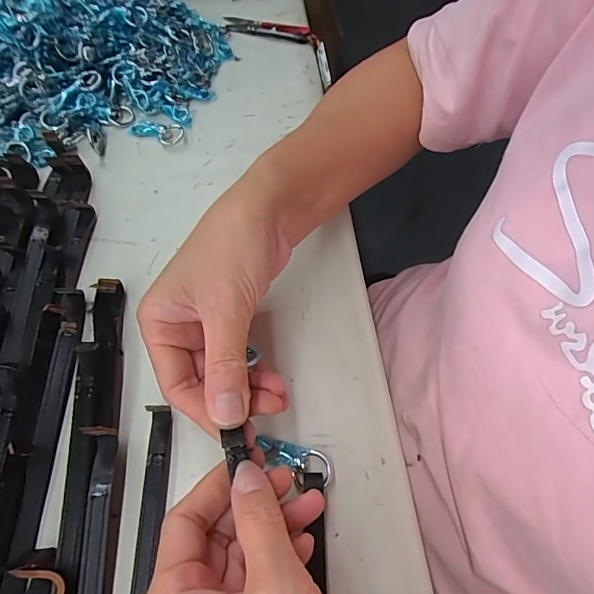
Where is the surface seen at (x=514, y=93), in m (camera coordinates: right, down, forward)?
(0.137, -0.129, 0.268)

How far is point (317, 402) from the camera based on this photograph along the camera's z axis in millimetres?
259

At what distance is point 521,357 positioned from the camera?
0.715 feet

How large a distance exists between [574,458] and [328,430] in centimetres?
12.2

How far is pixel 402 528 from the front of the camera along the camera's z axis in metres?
0.23

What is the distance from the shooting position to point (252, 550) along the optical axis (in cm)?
16.1

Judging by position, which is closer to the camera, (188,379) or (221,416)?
(221,416)

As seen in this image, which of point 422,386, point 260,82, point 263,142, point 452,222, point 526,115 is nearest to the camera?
point 526,115

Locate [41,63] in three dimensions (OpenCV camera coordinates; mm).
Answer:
(-229, -210, 380)

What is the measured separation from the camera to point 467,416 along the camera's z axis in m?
0.25

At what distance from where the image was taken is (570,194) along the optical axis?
0.652 feet

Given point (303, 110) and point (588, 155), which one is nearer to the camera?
point (588, 155)

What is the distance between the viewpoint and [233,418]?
0.632 ft

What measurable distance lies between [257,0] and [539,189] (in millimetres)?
424

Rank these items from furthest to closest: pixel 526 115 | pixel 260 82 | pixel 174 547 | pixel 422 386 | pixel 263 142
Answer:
pixel 260 82 → pixel 263 142 → pixel 422 386 → pixel 526 115 → pixel 174 547

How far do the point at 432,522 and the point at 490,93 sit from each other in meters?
0.29

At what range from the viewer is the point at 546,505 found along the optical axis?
0.642ft

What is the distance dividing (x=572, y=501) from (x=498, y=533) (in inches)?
2.57

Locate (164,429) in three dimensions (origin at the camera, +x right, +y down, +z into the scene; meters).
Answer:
(-0.078, 0.078, 0.251)

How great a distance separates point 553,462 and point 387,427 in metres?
0.08

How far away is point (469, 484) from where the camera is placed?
0.25 metres

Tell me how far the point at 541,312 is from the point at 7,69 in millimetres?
463

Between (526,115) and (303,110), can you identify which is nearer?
(526,115)
